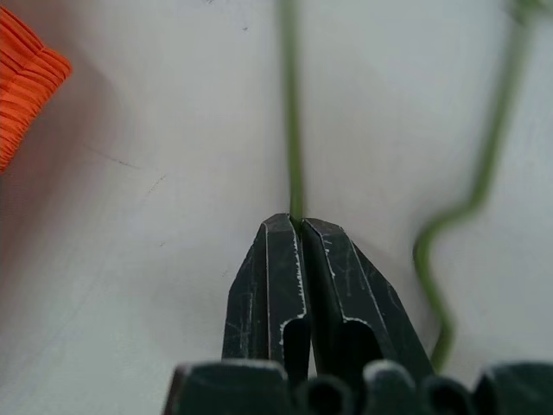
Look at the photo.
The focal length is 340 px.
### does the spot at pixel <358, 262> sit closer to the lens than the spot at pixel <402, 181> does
Yes.

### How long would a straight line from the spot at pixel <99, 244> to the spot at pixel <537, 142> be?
Approx. 14.2 centimeters.

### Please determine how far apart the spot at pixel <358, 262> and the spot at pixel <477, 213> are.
Approx. 5.6 centimeters.

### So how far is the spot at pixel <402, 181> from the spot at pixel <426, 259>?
Approx. 2.5 centimeters.

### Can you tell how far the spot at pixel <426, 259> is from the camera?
Approx. 10.0 centimeters.

